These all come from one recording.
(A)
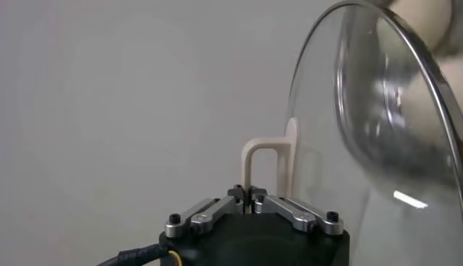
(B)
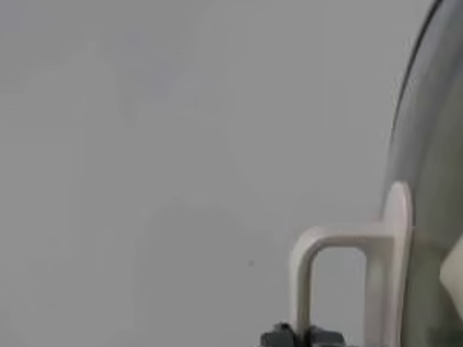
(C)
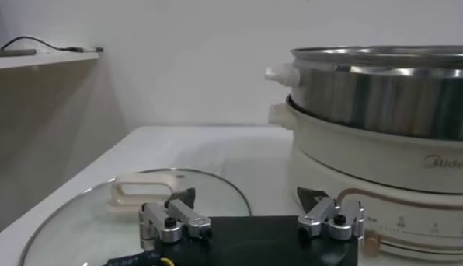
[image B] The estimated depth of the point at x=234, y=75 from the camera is 53 centimetres.
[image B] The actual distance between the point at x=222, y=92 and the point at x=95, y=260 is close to 23 centimetres.
